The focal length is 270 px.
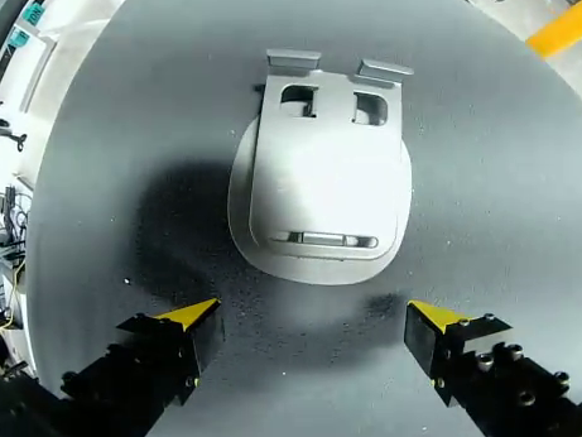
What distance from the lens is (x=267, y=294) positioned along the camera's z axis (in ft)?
0.400

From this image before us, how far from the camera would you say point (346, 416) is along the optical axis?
0.405 ft

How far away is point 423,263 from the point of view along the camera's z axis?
119 mm

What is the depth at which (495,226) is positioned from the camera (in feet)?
0.384

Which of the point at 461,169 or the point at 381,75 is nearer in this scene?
the point at 381,75

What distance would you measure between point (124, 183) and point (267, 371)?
12.4cm

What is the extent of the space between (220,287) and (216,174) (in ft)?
0.174

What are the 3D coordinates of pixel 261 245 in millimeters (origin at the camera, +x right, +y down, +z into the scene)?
(-11, 11, 103)

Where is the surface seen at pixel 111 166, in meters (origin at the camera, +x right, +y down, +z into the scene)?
(-0.101, -0.028, 0.122)

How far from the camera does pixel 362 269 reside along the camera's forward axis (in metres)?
0.120

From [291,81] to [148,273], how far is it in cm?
11.6

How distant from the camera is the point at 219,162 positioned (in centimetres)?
12.1

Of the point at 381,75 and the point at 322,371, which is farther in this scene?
the point at 322,371

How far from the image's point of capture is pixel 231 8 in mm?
117

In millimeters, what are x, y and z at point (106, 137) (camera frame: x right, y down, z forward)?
(-108, -45, 122)

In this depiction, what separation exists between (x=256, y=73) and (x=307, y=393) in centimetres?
17.0

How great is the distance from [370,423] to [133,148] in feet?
0.689

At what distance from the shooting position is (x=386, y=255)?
11.9cm

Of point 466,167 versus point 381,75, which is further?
point 466,167

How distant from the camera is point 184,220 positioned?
0.122m

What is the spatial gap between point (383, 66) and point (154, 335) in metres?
0.120
